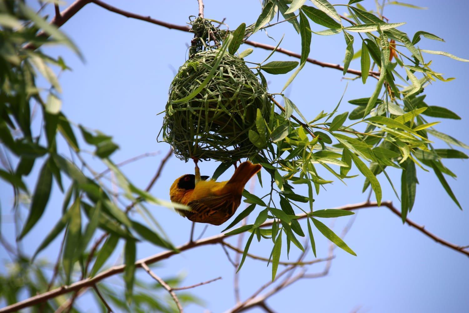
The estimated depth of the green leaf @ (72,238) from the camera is 0.616 meters.
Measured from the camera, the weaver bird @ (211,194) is 0.895 meters away.
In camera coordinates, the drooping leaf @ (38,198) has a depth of 0.630 meters.
